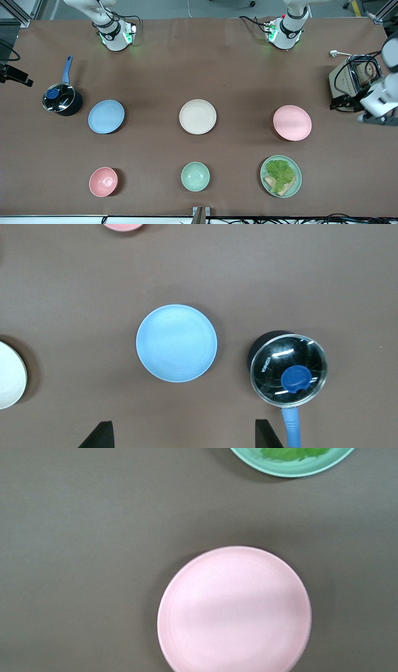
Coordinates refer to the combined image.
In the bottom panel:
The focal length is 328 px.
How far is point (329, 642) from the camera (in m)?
0.461
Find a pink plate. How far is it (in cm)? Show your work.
Location: (235, 621)
Opposite edges: (157, 621), (311, 621)
Span in pixels = 311 - 157 = 154 px
Physical span: about 20.2 cm
Distance from the camera = focal length * physical span / span in pixels = 328 * 20.2 / 154 = 43.0 cm
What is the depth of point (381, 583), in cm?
44.5
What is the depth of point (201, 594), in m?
0.433
